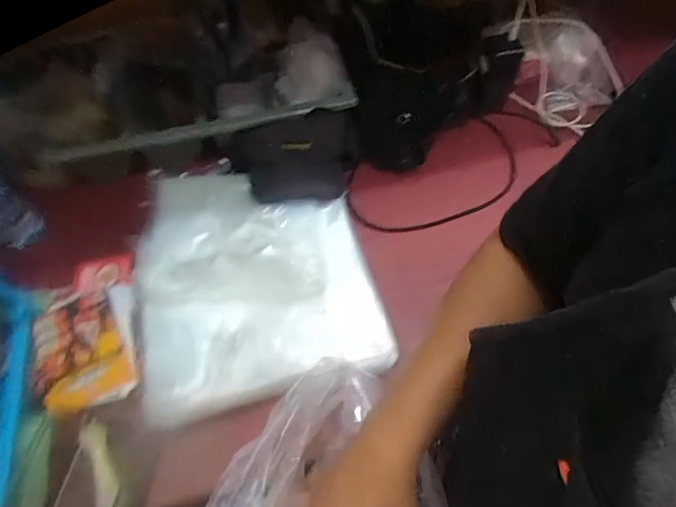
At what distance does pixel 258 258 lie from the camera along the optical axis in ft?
1.81

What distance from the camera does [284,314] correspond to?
0.56 m

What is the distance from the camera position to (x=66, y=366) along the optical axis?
21.63 inches

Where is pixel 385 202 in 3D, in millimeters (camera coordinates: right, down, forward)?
(75, -81, 678)

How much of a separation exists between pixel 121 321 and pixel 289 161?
0.35 meters

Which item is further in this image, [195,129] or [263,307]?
[195,129]

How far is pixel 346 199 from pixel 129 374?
1.257ft

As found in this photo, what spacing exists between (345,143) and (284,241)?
33.3 cm

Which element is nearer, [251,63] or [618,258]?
[618,258]

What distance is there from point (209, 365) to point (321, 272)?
0.597 ft

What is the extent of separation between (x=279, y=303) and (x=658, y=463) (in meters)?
0.43

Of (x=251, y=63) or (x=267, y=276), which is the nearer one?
(x=267, y=276)

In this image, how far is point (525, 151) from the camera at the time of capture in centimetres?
72.5

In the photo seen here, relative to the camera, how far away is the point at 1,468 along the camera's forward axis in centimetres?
46.9

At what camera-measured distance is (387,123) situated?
31.43 inches

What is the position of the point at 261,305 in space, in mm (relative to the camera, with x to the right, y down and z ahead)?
(-99, 68, 559)

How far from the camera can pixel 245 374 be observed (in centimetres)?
52.8

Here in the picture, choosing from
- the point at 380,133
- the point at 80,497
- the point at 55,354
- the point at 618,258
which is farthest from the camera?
the point at 380,133

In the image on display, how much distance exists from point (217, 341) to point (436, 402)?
0.977 ft

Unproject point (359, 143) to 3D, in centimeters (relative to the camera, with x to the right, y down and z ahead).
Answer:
(4.2, -21.1, 82.8)

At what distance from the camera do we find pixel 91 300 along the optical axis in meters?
0.59

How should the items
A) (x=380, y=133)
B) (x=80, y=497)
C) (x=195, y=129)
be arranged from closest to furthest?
1. (x=80, y=497)
2. (x=195, y=129)
3. (x=380, y=133)

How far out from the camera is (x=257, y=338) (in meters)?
0.55
